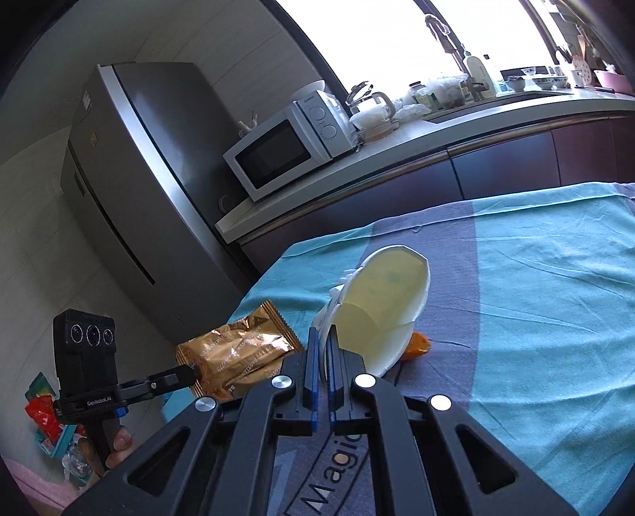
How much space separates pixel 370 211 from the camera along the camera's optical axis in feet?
2.07

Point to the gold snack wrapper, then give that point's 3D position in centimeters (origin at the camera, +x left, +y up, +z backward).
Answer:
(238,357), at (6.5, -6.7, -18.0)

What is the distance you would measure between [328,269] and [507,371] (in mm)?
295

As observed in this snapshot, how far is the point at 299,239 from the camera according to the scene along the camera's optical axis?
0.74 m

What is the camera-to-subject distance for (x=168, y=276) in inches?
35.57

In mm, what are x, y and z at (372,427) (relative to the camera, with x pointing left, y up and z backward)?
(-16, -46, -62)

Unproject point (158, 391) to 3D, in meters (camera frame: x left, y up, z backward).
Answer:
(0.136, -0.098, -0.155)

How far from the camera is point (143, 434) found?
91.1cm

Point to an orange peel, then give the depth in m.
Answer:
(417,345), 0.175 m

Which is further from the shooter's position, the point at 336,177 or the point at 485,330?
the point at 336,177

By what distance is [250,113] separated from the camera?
3.342ft

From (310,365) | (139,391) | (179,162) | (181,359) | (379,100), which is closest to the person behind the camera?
(310,365)

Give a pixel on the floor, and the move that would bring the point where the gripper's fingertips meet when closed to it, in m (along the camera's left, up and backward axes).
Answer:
[149, 423], offset (1.013, -0.848, -0.845)

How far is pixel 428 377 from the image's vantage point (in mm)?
165

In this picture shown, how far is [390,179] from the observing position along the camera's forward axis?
56.5cm

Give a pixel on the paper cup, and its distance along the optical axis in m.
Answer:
(381, 314), 0.157 m

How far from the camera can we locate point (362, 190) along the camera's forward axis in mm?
601

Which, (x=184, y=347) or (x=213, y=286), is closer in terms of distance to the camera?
(x=184, y=347)

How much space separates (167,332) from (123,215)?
2.592 feet

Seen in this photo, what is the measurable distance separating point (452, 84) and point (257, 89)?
2.981ft

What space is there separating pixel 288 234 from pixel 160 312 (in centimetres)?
92.7
